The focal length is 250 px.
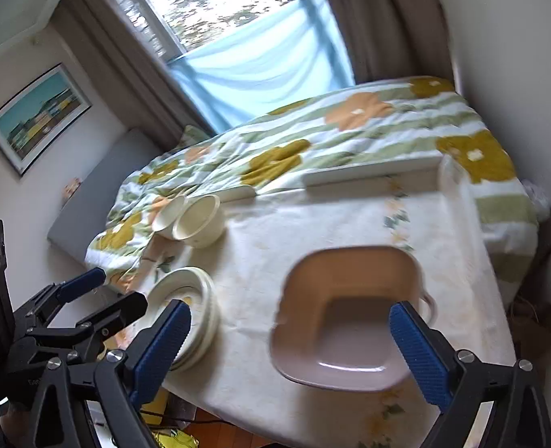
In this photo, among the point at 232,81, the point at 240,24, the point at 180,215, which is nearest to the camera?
the point at 180,215

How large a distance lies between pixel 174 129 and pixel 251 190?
1512mm

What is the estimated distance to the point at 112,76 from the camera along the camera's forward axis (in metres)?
1.26

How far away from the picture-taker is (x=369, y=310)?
0.25 meters

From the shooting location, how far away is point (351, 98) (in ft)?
3.16

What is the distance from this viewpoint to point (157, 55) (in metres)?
1.24

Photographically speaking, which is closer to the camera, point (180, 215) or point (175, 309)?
point (175, 309)

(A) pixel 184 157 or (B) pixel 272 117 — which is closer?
(B) pixel 272 117

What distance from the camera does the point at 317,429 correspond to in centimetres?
18.5

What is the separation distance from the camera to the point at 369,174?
1.214ft

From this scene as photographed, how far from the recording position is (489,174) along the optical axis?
1.414ft

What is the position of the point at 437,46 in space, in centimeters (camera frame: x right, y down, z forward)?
(75.9, -87.3, 76.6)

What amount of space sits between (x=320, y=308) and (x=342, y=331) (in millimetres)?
41

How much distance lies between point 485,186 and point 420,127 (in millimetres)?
354

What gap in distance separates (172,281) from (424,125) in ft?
2.80

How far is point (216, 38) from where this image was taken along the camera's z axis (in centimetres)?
122.7

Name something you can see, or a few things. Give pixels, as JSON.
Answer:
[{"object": "window", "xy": [223, 11]}]

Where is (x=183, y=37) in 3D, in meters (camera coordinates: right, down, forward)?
(-0.636, -1.259, 1.232)
